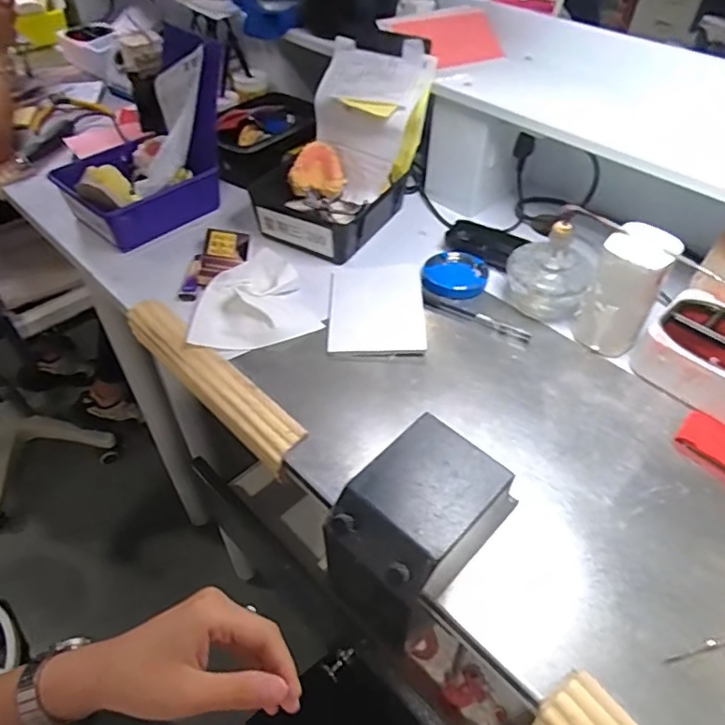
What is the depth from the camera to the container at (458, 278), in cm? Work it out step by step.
Opposite edges: (420, 275), (488, 275)
True size parallel to the image plane ~ 8.4 cm
Apparent size = 488 - 420 = 68 px
Focal length ~ 550 px
Distance = focal length * true size / apparent size = 550 * 8.4 / 68 = 67.9 cm
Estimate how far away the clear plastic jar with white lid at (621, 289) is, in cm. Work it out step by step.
Opposite edges: (654, 227), (589, 349)
True size parallel to the image plane ~ 14.1 cm
Apparent size = sqrt((654 - 589)**2 + (349 - 227)**2) = 138 px
Distance = focal length * true size / apparent size = 550 * 14.1 / 138 = 56.2 cm
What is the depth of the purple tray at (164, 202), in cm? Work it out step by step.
Opposite edges: (221, 46), (82, 222)
True size parallel to the image plane ~ 29.0 cm
Apparent size = sqrt((221 - 82)**2 + (222 - 46)**2) = 224 px
Distance = focal length * true size / apparent size = 550 * 29.0 / 224 = 71.2 cm
